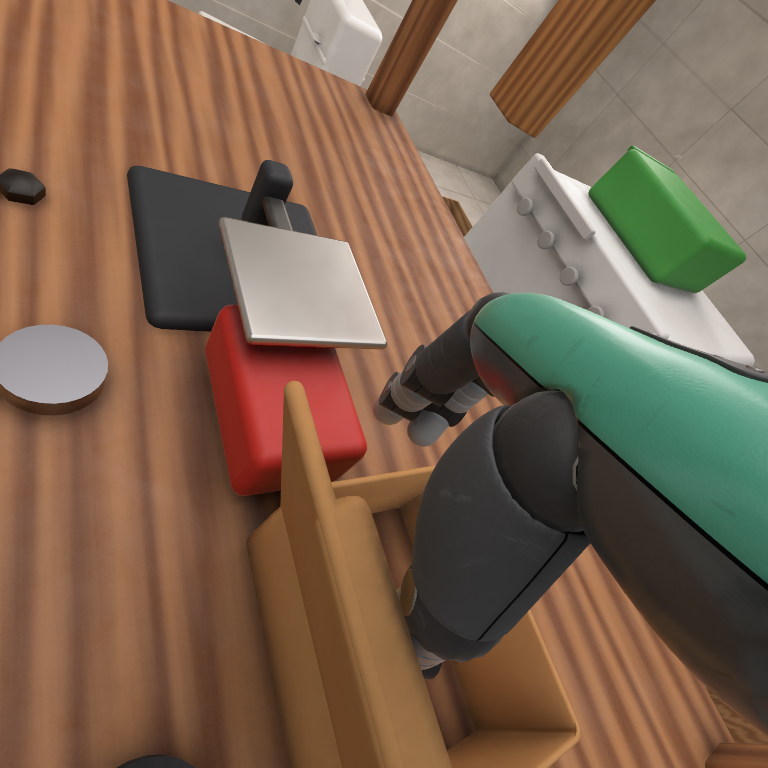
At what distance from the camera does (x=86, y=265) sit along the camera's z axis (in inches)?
16.41

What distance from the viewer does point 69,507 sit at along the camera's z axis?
0.314 meters

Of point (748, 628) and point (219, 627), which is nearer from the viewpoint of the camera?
point (748, 628)

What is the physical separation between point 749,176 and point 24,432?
299.2 cm

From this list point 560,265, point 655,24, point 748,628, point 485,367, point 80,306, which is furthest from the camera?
point 655,24

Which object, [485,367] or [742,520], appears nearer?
[742,520]

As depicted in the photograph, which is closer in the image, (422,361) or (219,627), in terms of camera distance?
(422,361)

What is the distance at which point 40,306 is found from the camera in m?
0.376

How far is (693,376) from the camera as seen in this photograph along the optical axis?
0.080 meters

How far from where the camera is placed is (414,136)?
116.44 inches

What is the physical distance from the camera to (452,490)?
104 mm

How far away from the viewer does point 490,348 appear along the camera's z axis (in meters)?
0.132

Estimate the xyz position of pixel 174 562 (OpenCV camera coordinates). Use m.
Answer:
(-0.150, 0.128, 0.329)

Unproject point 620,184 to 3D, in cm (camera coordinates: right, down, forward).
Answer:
(65.3, -55.1, 126.5)

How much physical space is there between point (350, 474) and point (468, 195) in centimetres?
304.6

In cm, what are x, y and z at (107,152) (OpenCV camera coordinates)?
(-30.3, -25.4, 50.2)

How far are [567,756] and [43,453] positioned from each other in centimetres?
49.8

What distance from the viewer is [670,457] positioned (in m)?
0.070

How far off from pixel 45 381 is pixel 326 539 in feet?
1.003

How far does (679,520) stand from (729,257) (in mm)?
1485

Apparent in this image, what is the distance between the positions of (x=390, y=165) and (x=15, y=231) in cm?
61.8

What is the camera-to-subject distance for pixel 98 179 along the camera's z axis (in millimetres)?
476

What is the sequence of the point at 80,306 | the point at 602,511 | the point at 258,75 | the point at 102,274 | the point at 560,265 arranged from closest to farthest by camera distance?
the point at 602,511 → the point at 80,306 → the point at 102,274 → the point at 258,75 → the point at 560,265
